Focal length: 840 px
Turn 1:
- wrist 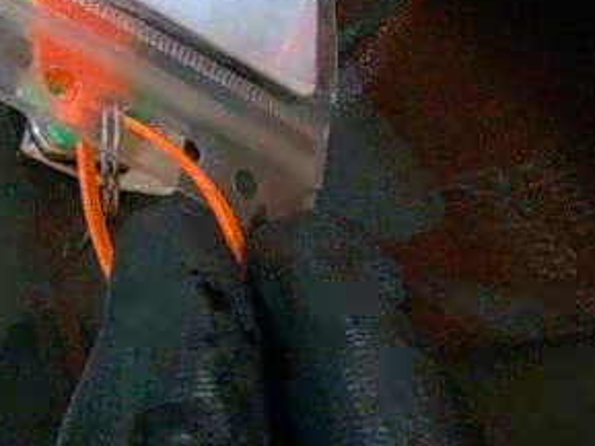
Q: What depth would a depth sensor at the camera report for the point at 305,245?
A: About 3.2 inches.
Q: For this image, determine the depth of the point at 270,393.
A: About 2.8 inches.
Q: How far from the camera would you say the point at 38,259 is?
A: About 4.9 inches.
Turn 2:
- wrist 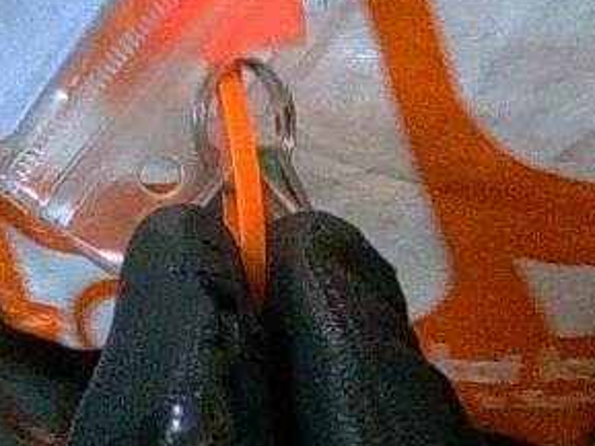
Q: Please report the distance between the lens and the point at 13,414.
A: About 13.0 inches.
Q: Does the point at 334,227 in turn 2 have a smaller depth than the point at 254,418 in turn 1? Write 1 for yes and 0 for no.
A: 0
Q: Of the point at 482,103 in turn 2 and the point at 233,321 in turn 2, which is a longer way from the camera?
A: The point at 482,103 in turn 2.
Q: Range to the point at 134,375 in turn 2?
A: About 2.6 inches.
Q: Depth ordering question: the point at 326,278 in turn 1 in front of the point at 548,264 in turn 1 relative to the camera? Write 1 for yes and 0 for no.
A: 1
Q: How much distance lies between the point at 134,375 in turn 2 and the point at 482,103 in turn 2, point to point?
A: About 7.8 inches.
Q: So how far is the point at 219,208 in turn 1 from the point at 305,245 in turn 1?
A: About 1.3 inches.
